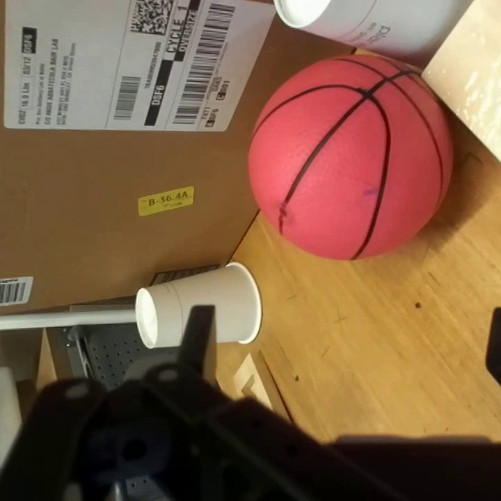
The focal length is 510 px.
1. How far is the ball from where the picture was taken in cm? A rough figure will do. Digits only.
25
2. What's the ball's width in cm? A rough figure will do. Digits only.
11
